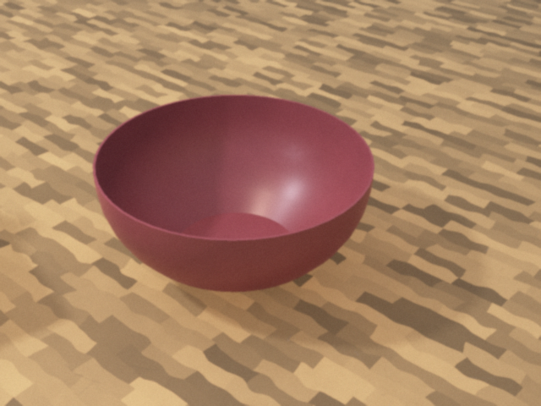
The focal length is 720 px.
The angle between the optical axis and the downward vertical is 56°.
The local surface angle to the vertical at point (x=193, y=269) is 17°.
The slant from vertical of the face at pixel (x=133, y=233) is 5°.
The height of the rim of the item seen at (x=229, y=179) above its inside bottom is 60 mm.
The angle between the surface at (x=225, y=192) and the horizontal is 37°.
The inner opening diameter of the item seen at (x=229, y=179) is 143 mm.
